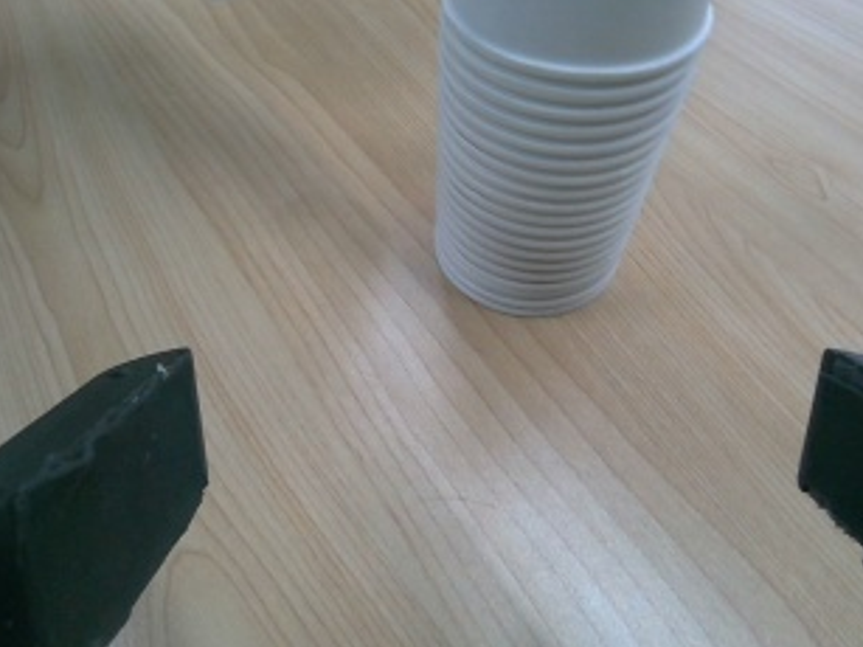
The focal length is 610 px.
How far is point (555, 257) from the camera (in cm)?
19.7
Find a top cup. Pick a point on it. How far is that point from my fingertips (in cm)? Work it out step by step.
Where the fingertips would meet: at (493, 378), depth: about 11.2 cm
Top cup: at (580, 32), depth: about 13.6 cm
Forward = object depth - fingertip depth = 13.6 - 11.2 = 2.4 cm
Right of the fingertips: about 2.1 cm
Down from the fingertips: about -7.6 cm
Straight-line distance = sqrt(forward^2 + right^2 + down^2) = sqrt(2.4^2 + 2.1^2 + (-7.6)^2) = 8.2 cm
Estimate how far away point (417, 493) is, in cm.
18.7
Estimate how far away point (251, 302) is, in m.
0.226
